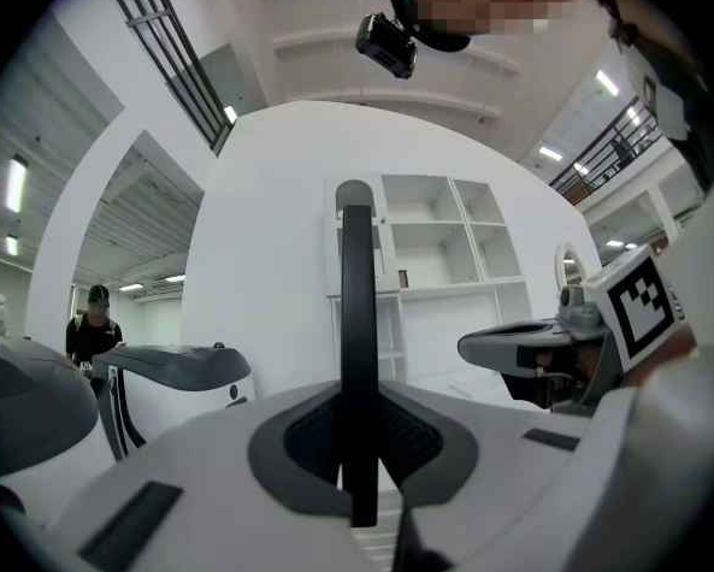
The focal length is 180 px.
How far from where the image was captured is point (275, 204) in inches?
44.13

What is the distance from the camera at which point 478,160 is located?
1.248 metres

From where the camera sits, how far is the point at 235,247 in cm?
105.4

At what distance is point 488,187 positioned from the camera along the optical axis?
0.876 meters

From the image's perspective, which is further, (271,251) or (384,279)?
(271,251)

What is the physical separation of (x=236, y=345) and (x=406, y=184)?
1346mm

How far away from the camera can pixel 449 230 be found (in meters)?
0.867

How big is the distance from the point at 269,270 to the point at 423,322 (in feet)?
3.059

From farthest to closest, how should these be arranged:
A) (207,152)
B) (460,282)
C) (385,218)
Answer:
(207,152) → (460,282) → (385,218)

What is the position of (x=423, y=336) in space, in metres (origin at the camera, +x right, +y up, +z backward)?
(0.358, -0.272, -0.926)

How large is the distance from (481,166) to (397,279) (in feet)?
4.740

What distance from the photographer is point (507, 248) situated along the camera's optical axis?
0.817m

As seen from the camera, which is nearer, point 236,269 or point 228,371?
point 228,371

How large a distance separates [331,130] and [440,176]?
1112 mm

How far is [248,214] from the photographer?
43.64 inches

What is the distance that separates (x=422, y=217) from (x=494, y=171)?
989 mm

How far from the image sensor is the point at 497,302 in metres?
0.954

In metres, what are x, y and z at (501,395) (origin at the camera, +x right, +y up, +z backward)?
(0.626, -0.467, -0.584)

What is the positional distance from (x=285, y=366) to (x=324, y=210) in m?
0.825

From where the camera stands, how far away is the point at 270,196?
1138 mm

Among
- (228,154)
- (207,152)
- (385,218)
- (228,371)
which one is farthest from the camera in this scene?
(228,154)

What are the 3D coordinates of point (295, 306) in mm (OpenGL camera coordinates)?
(-337, -112, -960)

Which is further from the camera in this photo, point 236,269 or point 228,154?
point 228,154
